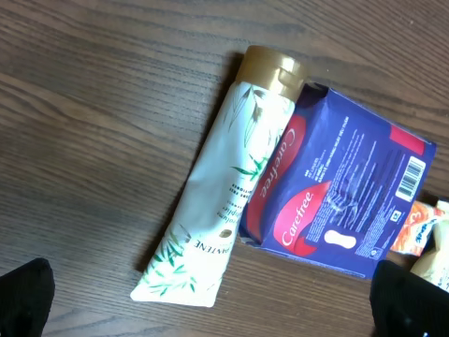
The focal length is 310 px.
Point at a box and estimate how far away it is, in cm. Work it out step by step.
Location: (328, 209)
Opposite edges: (301, 261), (375, 113)
Apparent size = sqrt((375 - 301)^2 + (261 - 113)^2) = 165 px
Actual size: about 11.8 cm
Depth = focal length * actual size / apparent size = 310 * 11.8 / 165 = 22.2 cm
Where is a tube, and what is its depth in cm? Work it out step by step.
Location: (182, 275)
Opposite edges: (170, 302), (287, 56)
Apparent size = sqrt((287 - 170)^2 + (302 - 56)^2) = 272 px
Actual size: about 20.5 cm
Depth = focal length * actual size / apparent size = 310 * 20.5 / 272 = 23.4 cm
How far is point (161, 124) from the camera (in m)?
0.23
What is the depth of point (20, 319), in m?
0.08
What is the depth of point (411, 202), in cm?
23.6
